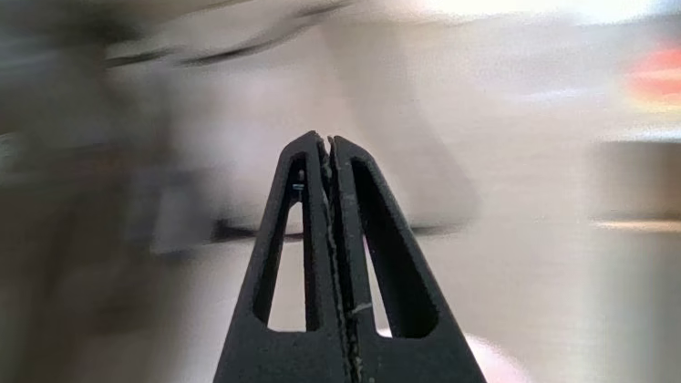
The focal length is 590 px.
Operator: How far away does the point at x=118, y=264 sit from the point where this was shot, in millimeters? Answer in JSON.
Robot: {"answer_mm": 304}
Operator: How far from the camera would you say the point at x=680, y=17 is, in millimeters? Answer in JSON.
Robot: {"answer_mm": 429}
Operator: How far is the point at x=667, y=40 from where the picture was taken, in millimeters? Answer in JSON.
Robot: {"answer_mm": 433}
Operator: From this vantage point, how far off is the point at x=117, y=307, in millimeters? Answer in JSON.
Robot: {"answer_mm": 305}
